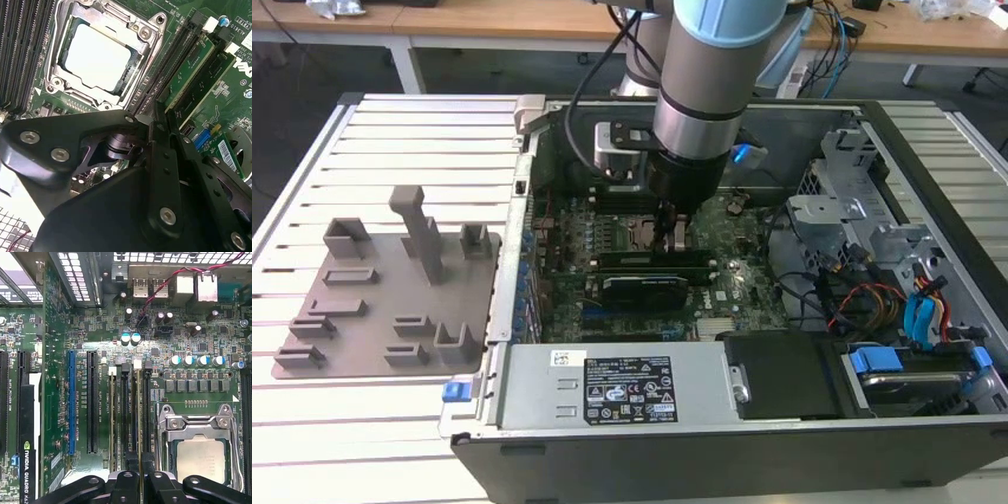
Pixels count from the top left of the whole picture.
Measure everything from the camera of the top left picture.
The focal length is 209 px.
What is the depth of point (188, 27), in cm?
13.7
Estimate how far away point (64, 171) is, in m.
0.070
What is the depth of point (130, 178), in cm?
8.2
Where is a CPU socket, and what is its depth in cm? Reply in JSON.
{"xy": [101, 55], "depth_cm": 15.8}
